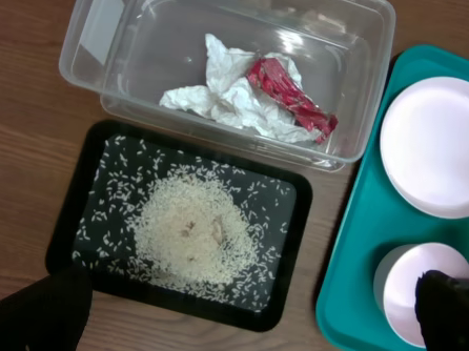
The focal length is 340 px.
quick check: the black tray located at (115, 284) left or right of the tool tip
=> Left
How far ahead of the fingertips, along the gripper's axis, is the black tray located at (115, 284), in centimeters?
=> 23.0 centimeters
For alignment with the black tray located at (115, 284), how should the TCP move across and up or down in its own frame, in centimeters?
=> Left by 16.8 centimeters, down by 23.8 centimeters
